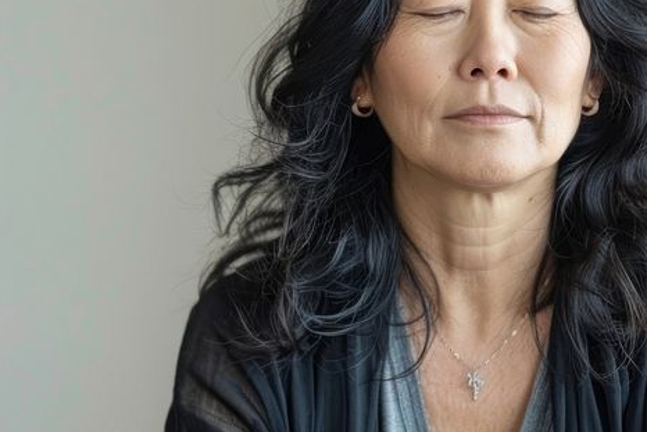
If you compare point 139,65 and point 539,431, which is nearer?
point 539,431

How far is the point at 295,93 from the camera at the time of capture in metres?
1.71

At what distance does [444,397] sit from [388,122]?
0.28m

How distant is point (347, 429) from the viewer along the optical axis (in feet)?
5.33

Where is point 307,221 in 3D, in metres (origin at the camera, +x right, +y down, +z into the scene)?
(-0.02, 0.01, 1.72)

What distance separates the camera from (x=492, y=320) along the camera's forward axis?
5.65 ft

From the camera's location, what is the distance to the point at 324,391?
164 cm

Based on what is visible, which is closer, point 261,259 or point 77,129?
point 261,259

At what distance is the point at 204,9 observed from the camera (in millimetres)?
3705

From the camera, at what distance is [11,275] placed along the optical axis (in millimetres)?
3711

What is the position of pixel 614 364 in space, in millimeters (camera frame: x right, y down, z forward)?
(276, 141, 1620)

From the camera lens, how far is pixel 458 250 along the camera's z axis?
1705mm

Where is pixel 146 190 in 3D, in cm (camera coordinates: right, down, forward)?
(-39, -5, 372)

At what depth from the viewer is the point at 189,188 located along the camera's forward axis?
146 inches

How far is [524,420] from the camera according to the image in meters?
1.65

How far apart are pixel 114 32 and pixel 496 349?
2.17m

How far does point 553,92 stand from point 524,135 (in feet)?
0.16

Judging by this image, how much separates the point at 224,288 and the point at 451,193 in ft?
0.81

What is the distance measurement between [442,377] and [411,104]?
281 millimetres

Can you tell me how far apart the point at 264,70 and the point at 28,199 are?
207cm
